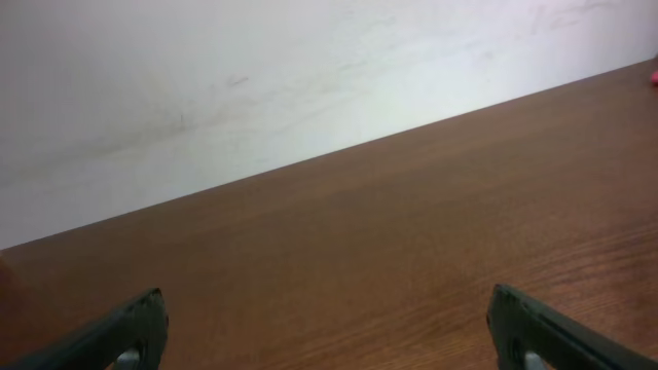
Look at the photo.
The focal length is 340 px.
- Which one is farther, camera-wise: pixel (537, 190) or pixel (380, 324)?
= pixel (537, 190)
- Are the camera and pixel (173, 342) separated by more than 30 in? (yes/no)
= No.
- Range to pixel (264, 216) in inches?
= 19.5
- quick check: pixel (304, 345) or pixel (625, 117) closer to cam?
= pixel (304, 345)
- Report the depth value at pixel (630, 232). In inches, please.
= 12.2
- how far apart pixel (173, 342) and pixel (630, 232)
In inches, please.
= 17.8
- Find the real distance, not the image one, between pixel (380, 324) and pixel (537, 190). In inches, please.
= 10.1
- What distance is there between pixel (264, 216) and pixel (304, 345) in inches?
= 9.4
